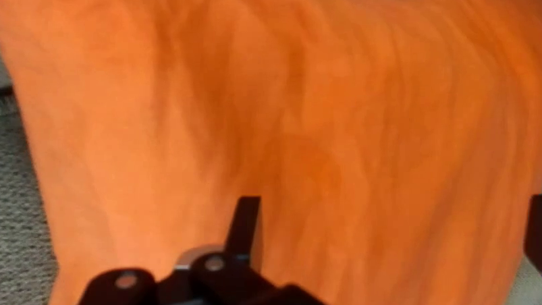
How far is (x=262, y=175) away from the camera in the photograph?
7.17 inches

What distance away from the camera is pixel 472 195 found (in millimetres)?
249

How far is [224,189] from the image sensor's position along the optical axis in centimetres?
17.3

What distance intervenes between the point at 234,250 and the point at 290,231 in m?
0.073

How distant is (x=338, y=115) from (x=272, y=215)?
0.046m

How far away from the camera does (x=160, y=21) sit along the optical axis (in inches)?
5.97

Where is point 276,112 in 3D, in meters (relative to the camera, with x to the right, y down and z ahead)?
(0.002, -0.015, 0.181)

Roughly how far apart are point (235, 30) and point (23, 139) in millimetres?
127

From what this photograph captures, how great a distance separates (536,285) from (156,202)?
1.516 ft

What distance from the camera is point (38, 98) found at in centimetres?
16.6

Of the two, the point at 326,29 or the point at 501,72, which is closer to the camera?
the point at 326,29

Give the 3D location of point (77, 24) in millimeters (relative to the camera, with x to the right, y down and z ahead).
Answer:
(-55, -36, 145)

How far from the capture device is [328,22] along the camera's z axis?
0.182 meters

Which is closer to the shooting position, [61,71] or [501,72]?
[61,71]

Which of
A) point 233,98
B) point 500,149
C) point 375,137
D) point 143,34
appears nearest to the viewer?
point 143,34

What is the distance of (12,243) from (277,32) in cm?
15.3

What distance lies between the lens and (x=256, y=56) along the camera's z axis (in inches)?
6.74

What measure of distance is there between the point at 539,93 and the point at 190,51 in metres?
0.236

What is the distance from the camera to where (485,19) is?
0.924ft

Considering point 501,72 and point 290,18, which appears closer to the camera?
point 290,18

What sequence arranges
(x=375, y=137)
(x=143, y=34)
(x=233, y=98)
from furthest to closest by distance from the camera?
1. (x=375, y=137)
2. (x=233, y=98)
3. (x=143, y=34)

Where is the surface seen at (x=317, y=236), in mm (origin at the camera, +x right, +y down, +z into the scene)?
(19, 34, 201)

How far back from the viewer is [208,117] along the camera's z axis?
16.5 cm
